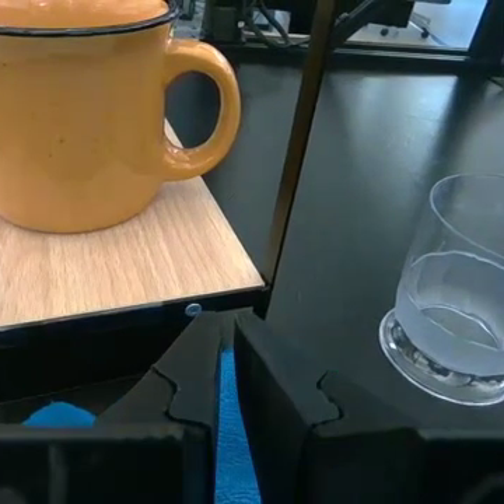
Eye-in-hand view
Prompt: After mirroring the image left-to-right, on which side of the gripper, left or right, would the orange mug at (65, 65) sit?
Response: Right.

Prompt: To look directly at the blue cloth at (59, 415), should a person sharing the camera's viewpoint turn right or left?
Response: Left.

